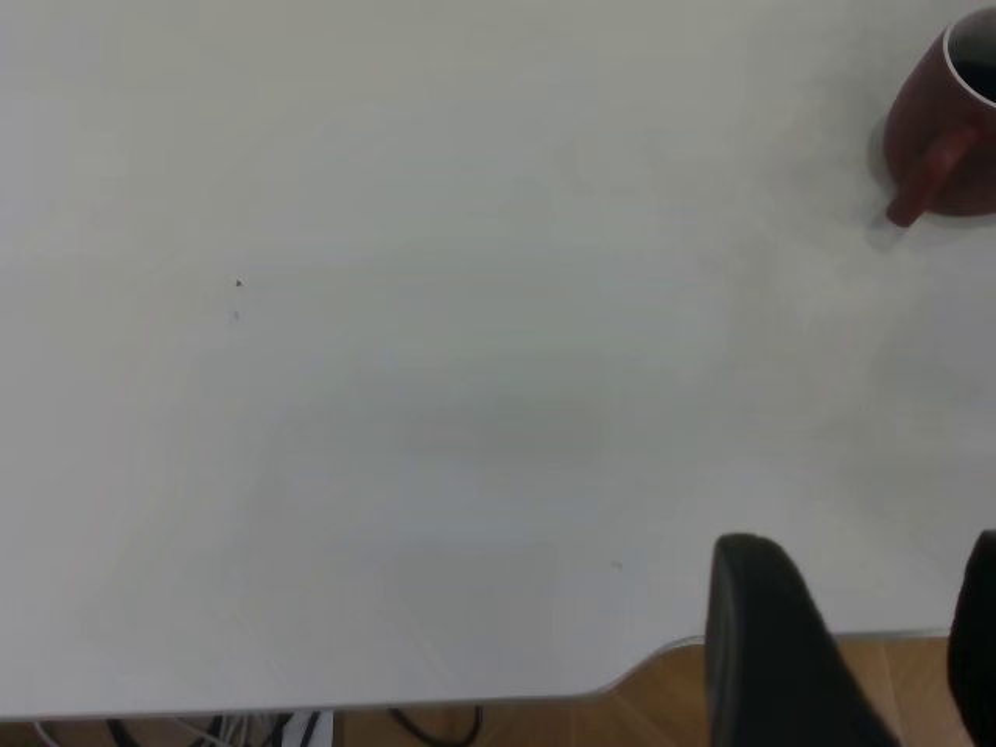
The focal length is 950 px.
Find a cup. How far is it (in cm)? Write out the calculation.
Position in the image: (940, 134)
Edge pixels: (939, 38), (939, 213)
Apparent span = 213 − 38 = 175 px
Actual span ≈ 10.2 cm
Distance from the camera = focal length × actual span ÷ apparent span = 950 × 10.2 ÷ 175 = 55.4 cm
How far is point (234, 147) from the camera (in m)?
0.591
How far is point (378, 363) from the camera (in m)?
0.529
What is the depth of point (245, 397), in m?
0.520
